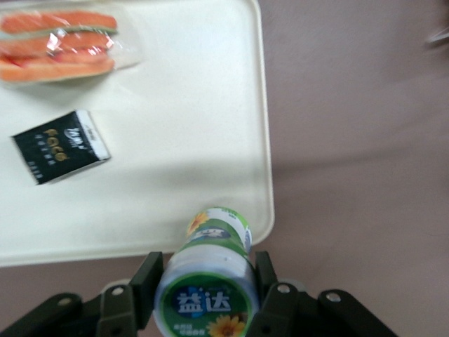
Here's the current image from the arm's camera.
A grasp on the black packet requires a jaw opening of about 52 millimetres.
The overall length of the black packet works out to 74 millimetres.
